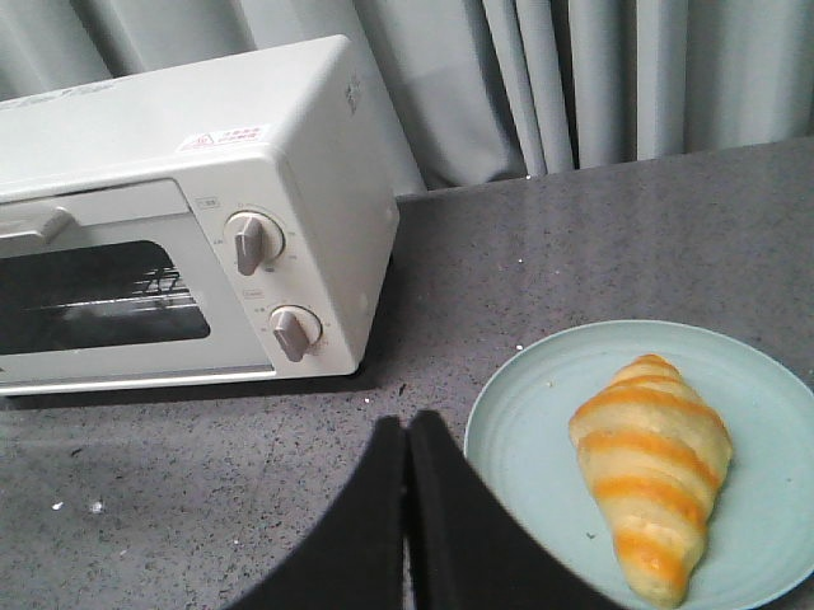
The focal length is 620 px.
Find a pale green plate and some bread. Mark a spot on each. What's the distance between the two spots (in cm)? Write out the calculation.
Pale green plate: pixel (534, 432), depth ~ 40.0 cm
Bread: pixel (653, 469), depth ~ 31.8 cm
Offset in the image plane ~ 4.4 cm
Depth offset = 40.0 - 31.8 = 8.2 cm
Total distance = sqrt(offset in the image plane**2 + depth offset**2) = sqrt(4.4**2 + 8.2**2) = 9.3 cm
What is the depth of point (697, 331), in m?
0.407
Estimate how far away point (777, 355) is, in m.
0.409
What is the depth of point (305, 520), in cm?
39.3
